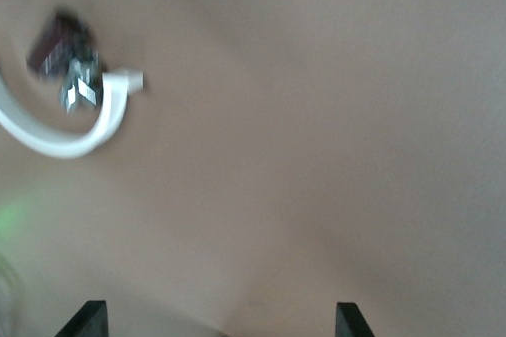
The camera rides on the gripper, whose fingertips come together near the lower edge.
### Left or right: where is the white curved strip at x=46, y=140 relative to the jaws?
left

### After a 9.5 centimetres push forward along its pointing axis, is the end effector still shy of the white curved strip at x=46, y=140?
yes

